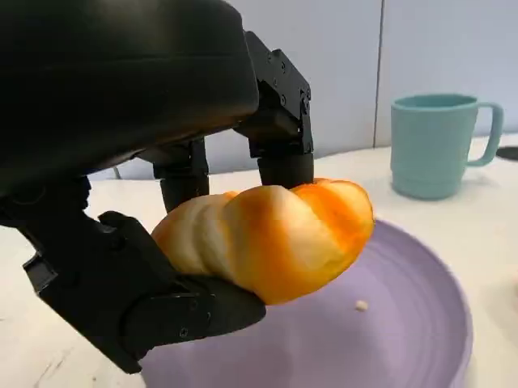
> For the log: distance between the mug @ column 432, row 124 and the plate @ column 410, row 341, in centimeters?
I get 20.2 centimeters.
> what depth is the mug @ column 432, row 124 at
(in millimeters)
The camera is 295 millimeters from the mug @ column 432, row 124.
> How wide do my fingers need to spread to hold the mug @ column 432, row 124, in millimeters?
105 millimeters
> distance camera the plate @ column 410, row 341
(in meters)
Looks like 0.182 meters.
